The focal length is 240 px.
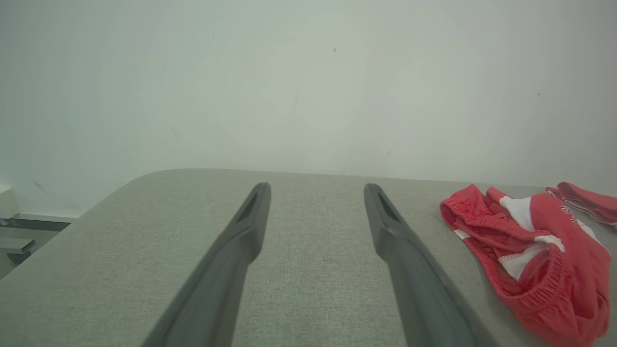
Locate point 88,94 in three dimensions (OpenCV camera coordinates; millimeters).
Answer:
(-543, -181, 575)

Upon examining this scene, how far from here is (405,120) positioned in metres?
0.620

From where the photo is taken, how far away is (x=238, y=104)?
23.41 inches

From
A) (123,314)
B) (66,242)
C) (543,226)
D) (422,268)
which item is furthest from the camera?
(66,242)

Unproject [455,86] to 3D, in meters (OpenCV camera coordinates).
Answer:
(0.380, -0.203, 0.589)

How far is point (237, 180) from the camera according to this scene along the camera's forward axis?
0.434 meters

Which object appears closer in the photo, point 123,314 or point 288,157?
point 123,314

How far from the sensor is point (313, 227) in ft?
1.039

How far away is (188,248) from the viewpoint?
0.906 ft

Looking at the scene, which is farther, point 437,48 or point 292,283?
point 437,48

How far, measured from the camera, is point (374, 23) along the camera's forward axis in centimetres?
53.0

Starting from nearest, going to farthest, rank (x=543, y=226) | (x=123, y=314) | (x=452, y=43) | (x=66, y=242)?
(x=123, y=314)
(x=543, y=226)
(x=66, y=242)
(x=452, y=43)

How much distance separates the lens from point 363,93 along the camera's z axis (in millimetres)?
591

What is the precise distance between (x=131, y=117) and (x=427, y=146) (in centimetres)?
79.0

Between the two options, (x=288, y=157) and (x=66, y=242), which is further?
(x=288, y=157)

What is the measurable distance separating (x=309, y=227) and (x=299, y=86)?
1.260ft

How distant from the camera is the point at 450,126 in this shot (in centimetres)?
62.8

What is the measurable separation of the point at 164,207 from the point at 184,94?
34.2cm

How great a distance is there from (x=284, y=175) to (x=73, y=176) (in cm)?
65.8

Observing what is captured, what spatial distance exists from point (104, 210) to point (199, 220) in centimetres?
16.0

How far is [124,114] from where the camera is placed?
59.7 centimetres

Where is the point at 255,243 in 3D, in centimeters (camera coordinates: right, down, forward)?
(-1.8, 2.8, 8.7)

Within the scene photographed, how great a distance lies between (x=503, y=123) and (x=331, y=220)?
0.617 metres
